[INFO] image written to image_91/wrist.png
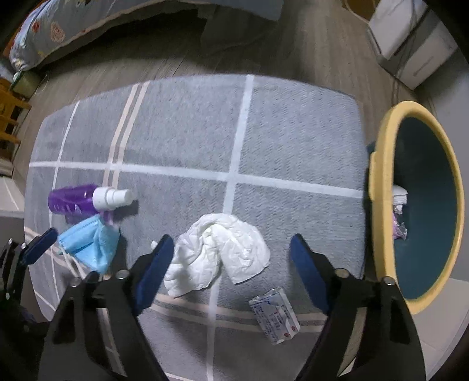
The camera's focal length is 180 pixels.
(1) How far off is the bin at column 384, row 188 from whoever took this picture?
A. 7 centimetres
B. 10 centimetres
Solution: B
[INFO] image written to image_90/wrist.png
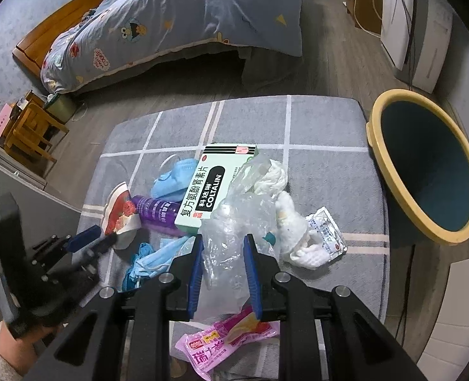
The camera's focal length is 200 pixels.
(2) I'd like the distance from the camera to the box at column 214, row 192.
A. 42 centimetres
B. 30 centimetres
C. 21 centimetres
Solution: C
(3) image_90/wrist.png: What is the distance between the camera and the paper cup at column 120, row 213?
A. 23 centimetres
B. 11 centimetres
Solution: A
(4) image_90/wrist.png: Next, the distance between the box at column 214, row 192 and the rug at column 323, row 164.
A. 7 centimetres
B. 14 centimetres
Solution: B
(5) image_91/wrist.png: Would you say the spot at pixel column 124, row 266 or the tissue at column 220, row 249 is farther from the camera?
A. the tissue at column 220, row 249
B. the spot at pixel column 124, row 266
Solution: B
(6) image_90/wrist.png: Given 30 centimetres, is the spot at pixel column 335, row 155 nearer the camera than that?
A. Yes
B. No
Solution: A
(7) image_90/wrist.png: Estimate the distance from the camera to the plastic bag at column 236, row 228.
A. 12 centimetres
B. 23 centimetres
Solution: A
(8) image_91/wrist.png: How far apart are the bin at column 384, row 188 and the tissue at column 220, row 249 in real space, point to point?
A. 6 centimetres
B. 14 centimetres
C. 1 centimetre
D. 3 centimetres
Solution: B
